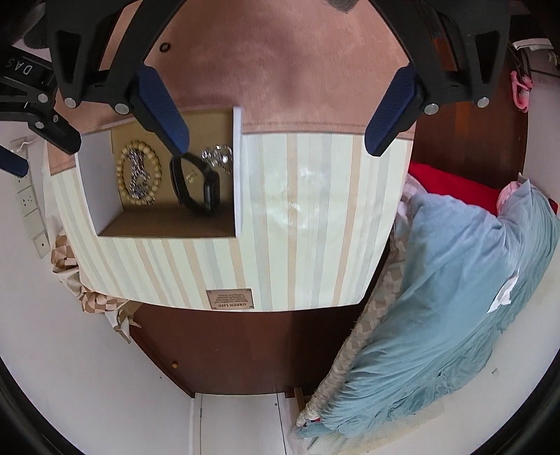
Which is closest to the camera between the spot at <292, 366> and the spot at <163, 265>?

The spot at <163, 265>

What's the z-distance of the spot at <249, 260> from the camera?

302 millimetres

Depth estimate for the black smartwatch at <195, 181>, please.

240 millimetres

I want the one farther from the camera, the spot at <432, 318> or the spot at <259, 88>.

The spot at <432, 318>

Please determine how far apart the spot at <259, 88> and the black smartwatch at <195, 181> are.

130 millimetres

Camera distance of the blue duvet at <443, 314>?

242 millimetres

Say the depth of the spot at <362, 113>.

226 millimetres

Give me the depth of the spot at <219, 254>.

292 millimetres

